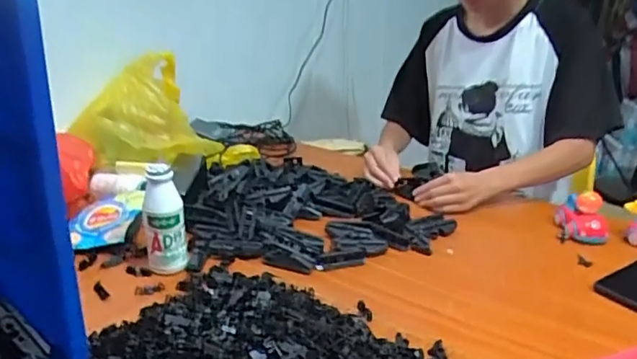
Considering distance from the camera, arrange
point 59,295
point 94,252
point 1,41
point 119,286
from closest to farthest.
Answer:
point 1,41 → point 59,295 → point 119,286 → point 94,252

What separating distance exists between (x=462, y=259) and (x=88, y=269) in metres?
0.533

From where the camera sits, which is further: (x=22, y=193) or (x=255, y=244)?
(x=255, y=244)

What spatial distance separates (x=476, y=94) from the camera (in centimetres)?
128.1

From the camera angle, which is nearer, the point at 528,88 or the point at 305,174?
the point at 305,174

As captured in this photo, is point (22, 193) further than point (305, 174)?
No

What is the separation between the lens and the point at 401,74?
146.2 cm

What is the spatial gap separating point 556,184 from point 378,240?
48.2 centimetres

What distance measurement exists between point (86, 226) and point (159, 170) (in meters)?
0.213

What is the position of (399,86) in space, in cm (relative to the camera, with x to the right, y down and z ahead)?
(22.1, -25.4, 148.8)

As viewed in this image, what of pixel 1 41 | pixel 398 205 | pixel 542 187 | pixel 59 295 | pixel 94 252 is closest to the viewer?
pixel 1 41

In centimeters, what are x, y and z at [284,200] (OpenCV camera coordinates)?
(-5.6, 3.5, 90.6)

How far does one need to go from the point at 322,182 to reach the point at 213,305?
0.434 meters

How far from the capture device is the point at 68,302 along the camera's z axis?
0.487m

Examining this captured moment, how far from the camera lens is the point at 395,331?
63.1 cm

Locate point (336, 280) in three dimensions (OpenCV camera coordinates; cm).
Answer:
(2.4, 13.5, 73.3)

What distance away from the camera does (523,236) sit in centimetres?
90.2

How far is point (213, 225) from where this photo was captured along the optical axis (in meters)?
0.833

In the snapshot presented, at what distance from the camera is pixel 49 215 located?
0.452 metres

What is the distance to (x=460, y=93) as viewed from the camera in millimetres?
1315

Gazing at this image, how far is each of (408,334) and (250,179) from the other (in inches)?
16.82

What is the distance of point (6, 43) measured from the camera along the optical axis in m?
0.418

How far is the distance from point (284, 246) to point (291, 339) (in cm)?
26.9
